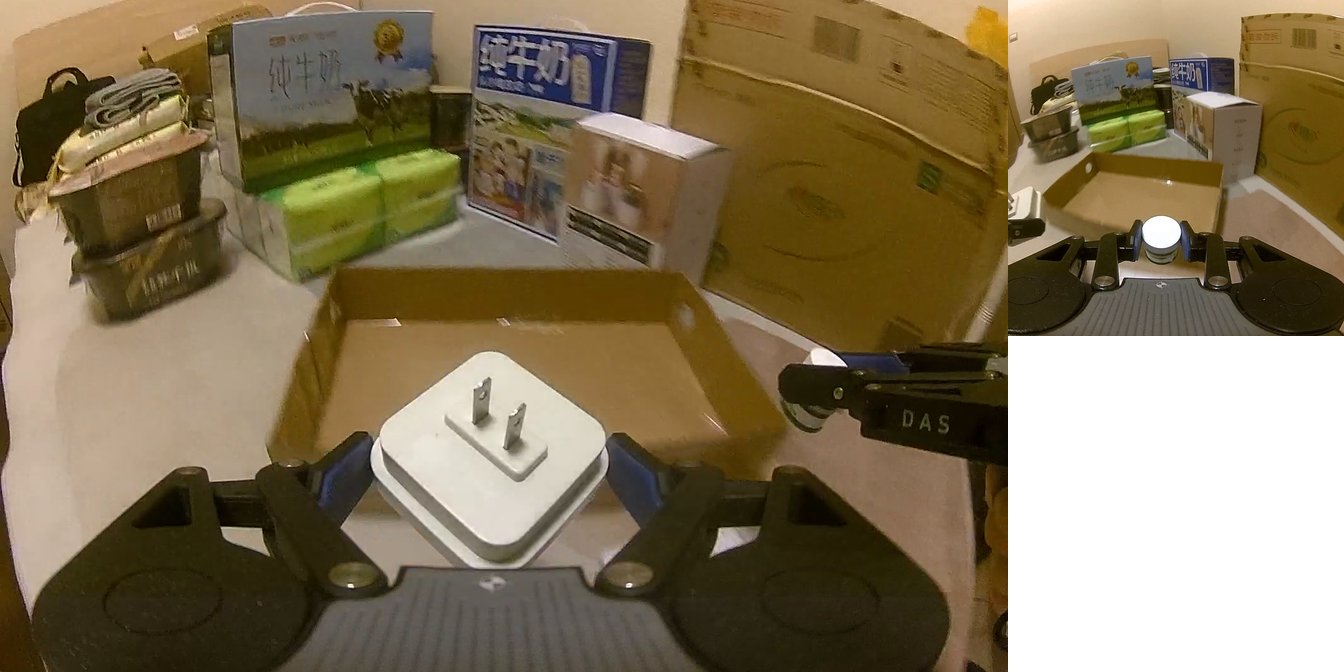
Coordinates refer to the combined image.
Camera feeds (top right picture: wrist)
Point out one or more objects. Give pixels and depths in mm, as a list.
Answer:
- small jar (1161, 237): 120 mm

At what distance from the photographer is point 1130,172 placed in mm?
479

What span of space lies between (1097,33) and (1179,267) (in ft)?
6.124

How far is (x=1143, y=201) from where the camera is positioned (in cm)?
40.1

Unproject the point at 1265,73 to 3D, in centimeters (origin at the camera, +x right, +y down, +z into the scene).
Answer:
(19.6, -20.6, 35.2)

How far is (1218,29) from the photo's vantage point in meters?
1.097

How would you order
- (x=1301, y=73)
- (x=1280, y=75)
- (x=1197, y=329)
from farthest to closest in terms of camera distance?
(x=1280, y=75) → (x=1301, y=73) → (x=1197, y=329)

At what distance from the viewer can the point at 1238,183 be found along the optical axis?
0.443 m

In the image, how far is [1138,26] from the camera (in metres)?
1.459

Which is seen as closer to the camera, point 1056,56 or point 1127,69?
point 1127,69

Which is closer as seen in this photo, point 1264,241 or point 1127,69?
point 1264,241

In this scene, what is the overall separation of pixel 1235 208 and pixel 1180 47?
1687 mm

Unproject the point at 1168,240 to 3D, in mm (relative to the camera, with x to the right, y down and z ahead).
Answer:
(-5, 46, 118)

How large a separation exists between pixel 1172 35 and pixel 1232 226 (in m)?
1.853

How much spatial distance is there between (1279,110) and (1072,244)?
417 millimetres

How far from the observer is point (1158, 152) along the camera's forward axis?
1.967 feet

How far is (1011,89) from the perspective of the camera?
1147 mm

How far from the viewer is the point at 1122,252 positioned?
0.092 metres
